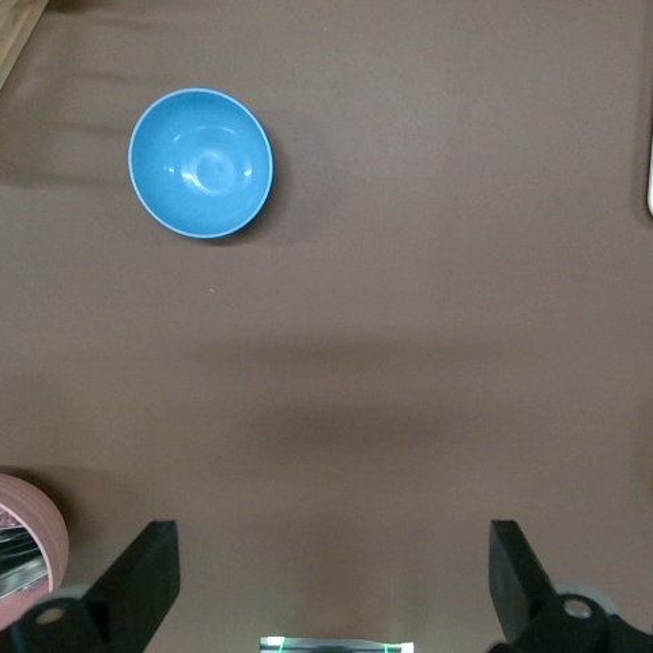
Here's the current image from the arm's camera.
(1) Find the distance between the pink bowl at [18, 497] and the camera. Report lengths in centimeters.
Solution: About 56.0 cm.
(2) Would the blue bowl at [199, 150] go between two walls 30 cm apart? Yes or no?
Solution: Yes.
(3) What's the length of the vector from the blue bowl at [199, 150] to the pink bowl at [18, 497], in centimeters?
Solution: About 41.6 cm.
